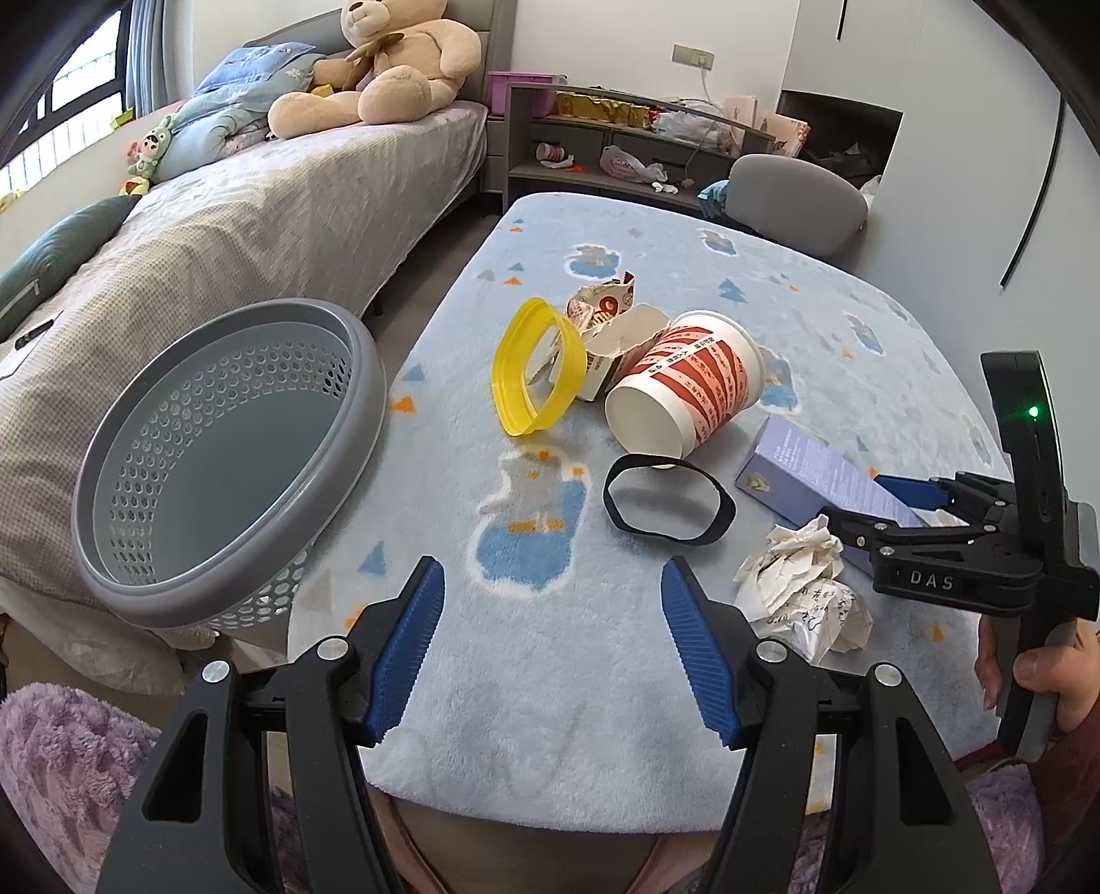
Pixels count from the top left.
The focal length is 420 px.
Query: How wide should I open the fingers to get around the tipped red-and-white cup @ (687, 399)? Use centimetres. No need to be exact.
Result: About 6 cm.
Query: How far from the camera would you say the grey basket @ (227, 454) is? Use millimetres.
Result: About 326 mm.
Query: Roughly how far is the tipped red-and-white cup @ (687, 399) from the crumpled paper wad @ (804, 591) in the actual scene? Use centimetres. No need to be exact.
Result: About 11 cm.
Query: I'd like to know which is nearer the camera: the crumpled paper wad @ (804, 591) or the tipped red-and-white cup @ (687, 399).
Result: The crumpled paper wad.
